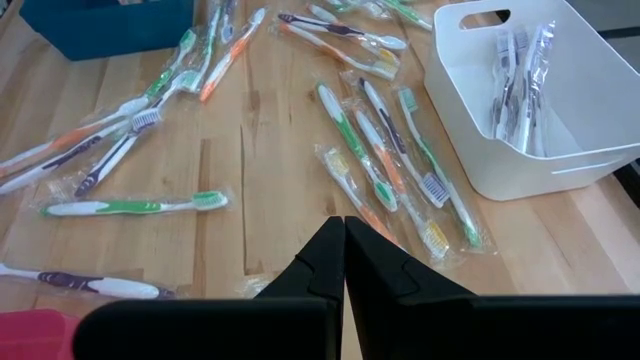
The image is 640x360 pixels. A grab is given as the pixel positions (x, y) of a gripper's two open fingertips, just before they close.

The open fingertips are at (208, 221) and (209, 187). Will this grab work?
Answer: Yes

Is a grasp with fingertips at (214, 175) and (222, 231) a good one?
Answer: Yes

